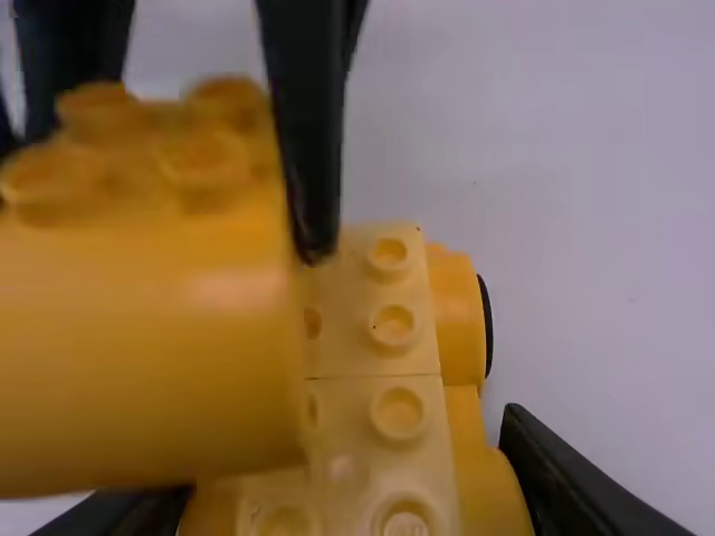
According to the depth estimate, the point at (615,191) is 6.0 inches from the camera.
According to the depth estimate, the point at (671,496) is 3.7 inches from the camera.
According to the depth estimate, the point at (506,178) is 6.3 inches from the camera.
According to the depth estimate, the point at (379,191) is 6.3 inches from the camera.
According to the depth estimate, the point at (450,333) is 3.2 inches from the camera.
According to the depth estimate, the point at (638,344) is 4.6 inches from the camera.
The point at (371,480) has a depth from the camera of 2.4 inches.
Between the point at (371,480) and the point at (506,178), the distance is 5.1 inches.
